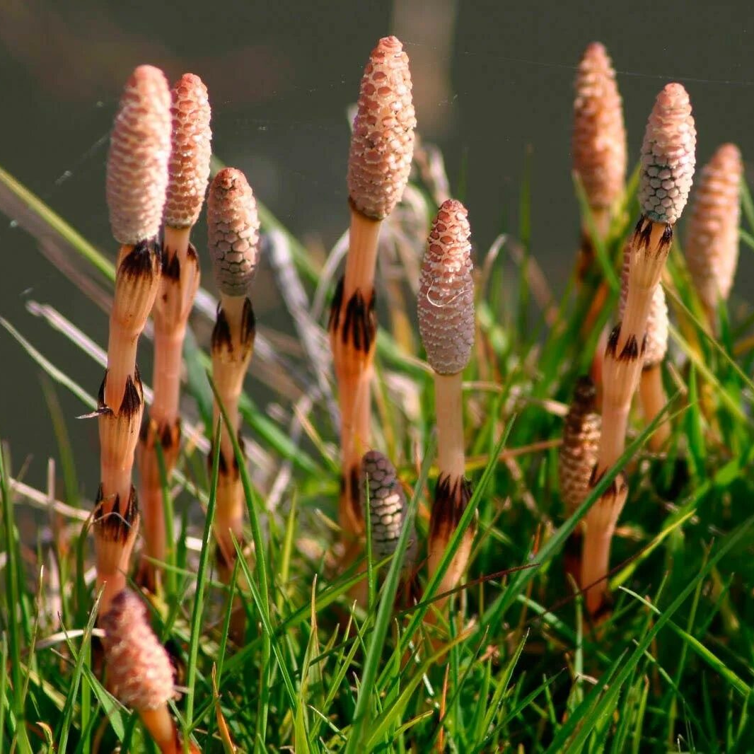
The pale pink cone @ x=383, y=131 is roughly 0.4 in across.
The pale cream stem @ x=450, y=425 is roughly 0.2 in across.
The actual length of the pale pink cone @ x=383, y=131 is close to 1.2 in.
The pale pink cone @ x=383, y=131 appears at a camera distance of 12.6 in.
